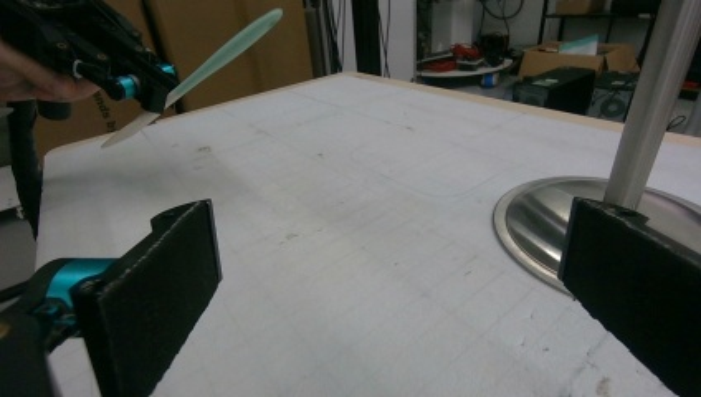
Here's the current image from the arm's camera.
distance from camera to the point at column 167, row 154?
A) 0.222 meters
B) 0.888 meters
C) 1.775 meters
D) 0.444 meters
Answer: D) 0.444 meters
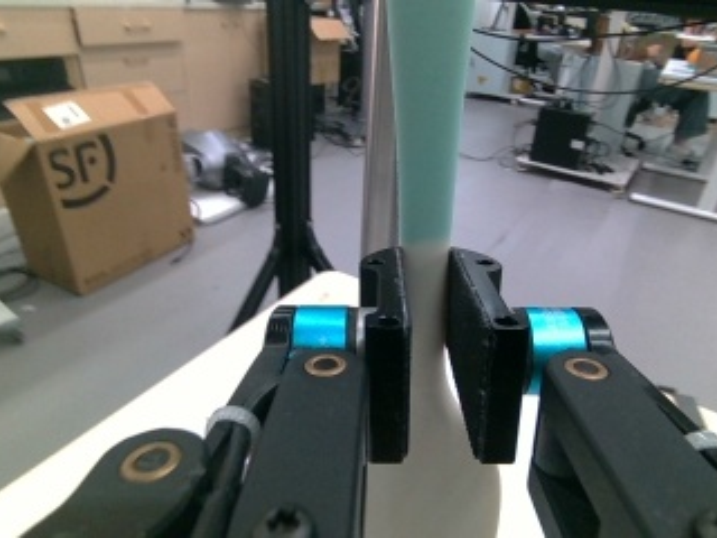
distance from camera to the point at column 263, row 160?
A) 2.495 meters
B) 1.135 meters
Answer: A) 2.495 meters
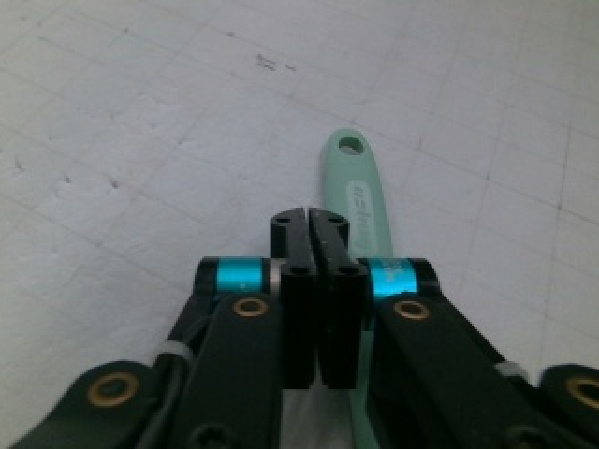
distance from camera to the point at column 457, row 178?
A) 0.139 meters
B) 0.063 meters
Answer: A) 0.139 meters
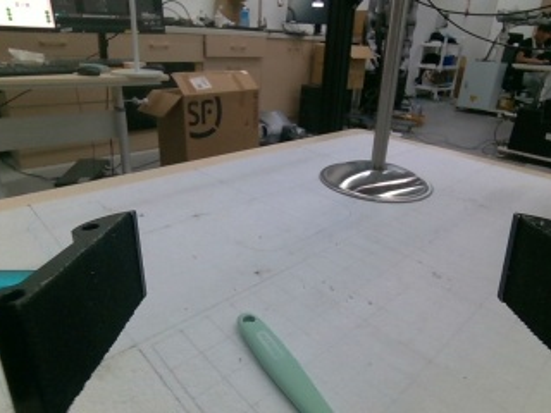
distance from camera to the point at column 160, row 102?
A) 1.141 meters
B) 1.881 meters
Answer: B) 1.881 meters
